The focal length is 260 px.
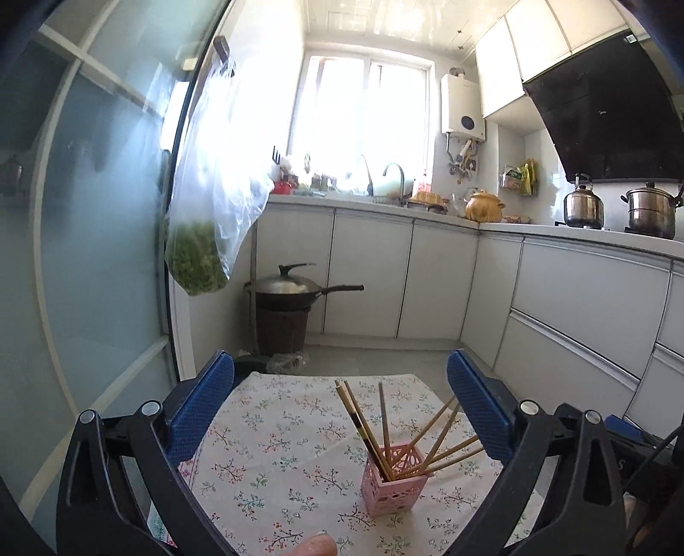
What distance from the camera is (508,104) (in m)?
1.10

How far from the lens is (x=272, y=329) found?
1.07m

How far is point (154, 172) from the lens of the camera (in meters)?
0.31

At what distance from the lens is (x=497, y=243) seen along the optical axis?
113.5cm

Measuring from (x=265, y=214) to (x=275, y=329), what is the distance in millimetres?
570

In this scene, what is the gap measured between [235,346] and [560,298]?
4.438 feet

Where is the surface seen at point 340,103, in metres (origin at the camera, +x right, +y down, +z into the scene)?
(-0.010, -1.405, 1.771)

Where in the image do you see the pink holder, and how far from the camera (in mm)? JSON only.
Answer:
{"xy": [396, 486], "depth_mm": 253}

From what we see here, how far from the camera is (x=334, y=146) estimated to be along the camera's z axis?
1.82m

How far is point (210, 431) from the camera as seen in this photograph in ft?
1.30

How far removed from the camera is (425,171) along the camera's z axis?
180.6 centimetres

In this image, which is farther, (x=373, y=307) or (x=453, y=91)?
(x=453, y=91)

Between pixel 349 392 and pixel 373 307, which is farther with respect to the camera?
pixel 373 307

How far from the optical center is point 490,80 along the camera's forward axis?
1228 millimetres

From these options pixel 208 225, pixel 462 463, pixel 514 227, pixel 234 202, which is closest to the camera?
pixel 208 225

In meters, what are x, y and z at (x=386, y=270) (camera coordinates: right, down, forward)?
(0.226, -0.049, 1.331)

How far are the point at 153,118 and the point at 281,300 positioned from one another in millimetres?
820

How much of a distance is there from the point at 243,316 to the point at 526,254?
1.32 m
